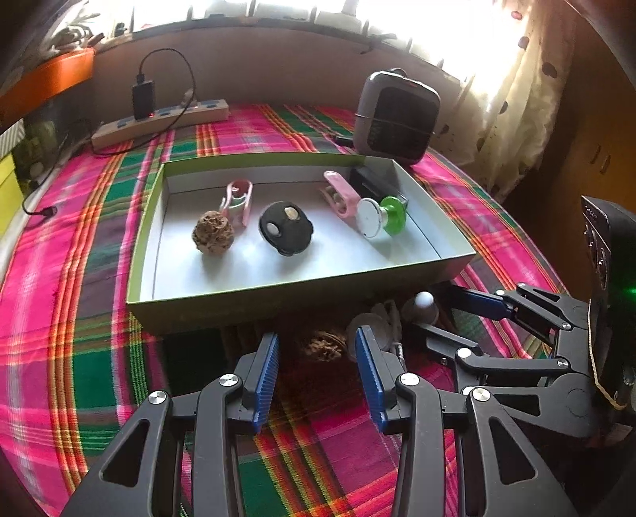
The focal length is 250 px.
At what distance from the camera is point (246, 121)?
0.349 m

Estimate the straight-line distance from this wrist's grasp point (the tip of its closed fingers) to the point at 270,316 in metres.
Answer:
0.030

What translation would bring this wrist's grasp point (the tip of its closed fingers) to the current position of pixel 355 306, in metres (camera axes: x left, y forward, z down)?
(-0.024, 0.024, -0.012)

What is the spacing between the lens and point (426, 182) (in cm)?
31.1

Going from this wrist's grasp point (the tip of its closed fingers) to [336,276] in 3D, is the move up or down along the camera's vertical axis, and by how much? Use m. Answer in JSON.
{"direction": "up", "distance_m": 0.032}

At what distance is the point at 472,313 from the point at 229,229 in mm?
190

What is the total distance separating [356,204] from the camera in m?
0.202

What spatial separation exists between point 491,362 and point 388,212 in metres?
0.139

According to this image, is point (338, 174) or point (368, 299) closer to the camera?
point (368, 299)

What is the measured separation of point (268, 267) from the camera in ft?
0.540

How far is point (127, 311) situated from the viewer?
0.122 meters

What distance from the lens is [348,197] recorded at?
20.0 centimetres

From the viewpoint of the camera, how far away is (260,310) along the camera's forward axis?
129mm

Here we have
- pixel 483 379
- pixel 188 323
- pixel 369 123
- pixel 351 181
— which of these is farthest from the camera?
pixel 369 123

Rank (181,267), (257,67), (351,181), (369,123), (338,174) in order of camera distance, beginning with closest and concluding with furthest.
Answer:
(181,267) < (338,174) < (351,181) < (369,123) < (257,67)

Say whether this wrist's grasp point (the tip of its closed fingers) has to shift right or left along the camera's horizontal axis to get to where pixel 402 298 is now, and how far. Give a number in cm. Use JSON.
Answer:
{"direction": "right", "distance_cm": 6.1}

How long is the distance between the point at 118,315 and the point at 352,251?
6.99 inches

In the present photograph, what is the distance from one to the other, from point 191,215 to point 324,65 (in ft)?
1.688

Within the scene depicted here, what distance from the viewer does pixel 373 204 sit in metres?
0.182

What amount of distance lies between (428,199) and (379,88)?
0.167 metres

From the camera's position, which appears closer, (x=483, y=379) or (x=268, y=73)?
(x=483, y=379)

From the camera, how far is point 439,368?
5.59 inches

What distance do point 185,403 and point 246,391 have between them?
0.024 meters

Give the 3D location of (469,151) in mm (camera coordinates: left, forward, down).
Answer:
(-507, 635, -397)

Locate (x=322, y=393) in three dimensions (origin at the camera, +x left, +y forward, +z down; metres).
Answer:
(-0.002, 0.121, 0.067)

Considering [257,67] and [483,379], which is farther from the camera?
[257,67]

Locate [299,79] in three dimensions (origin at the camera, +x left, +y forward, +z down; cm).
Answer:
(4.1, 44.1, -44.2)
